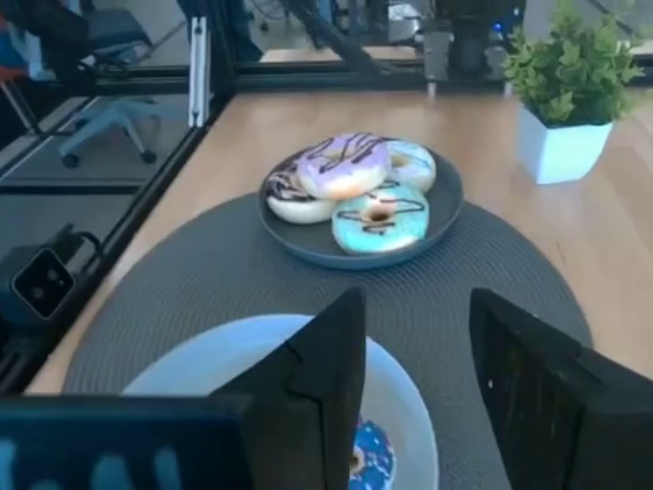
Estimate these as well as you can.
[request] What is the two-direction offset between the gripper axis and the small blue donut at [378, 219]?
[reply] 5 mm to the left, then 54 mm down
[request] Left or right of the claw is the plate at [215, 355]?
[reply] Left
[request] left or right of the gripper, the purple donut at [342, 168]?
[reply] Left
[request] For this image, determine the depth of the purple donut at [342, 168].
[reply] Approximately 372 mm
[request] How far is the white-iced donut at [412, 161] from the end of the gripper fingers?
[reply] Approximately 341 mm
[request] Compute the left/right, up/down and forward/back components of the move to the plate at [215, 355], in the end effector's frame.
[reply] 117 mm to the left, then 119 mm down, then 160 mm forward
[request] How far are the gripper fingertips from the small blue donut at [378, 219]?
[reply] Approximately 267 mm
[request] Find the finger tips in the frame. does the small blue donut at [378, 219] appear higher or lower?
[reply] Higher
